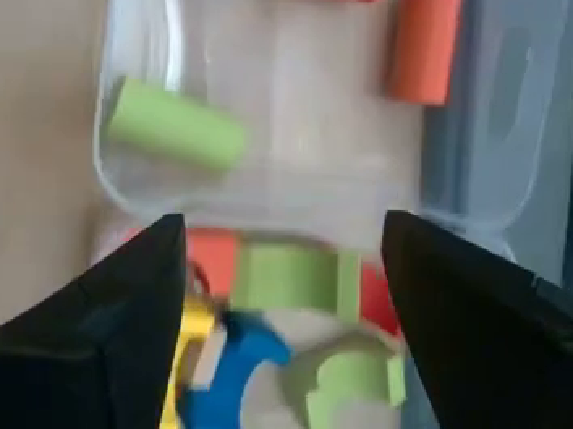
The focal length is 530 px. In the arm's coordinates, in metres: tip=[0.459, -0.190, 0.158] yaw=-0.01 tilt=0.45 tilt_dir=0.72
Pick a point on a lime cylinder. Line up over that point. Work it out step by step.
Lime cylinder: at (162, 123)
Spot straight below the gripper: (144, 175)
Offset right in the image: about 0.003 m
Offset up in the image: about 0.025 m
Image right, in the arm's axes = (cos(yaw), sin(yaw)) = (cos(-0.01), sin(-0.01)) = (1.000, -0.010)
Image up, in the arm's axes = (-sin(yaw), cos(yaw)) = (0.010, 1.000)
Move = offset right * image right + offset up * image up = 0.003 * (1.000, -0.010) + 0.025 * (0.010, 1.000) = (0.003, 0.025) m
New position = tip + move = (0.459, -0.190) + (0.003, 0.025) = (0.462, -0.165) m
Length of the move = sqrt(0.003^2 + 0.025^2) = 0.025 m
Lined up before moving (within 0.02 m)? 0.025 >= 0.02, so no
